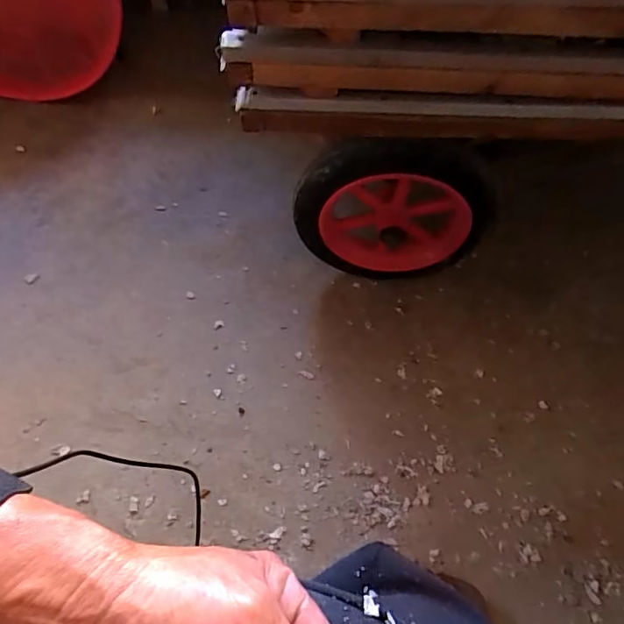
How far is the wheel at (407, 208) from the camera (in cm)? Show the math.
Opposite edges: (293, 208), (497, 208)
True size ≈ 29.8 cm
Size in pixels = 497 - 293 = 204 px
Focal length ≈ 500 px
Depth = focal length * true size / size in pixels = 500 * 29.8 / 204 = 73.0 cm
